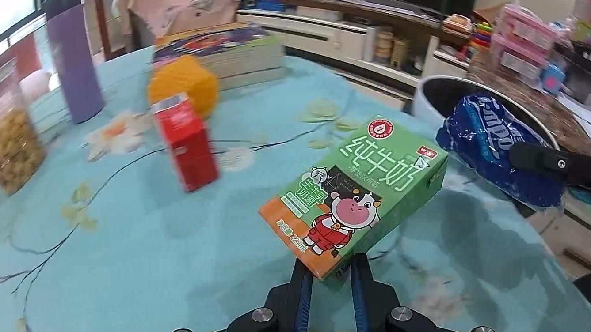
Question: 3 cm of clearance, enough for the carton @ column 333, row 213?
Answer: No

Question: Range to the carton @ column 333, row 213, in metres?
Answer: 0.115 m

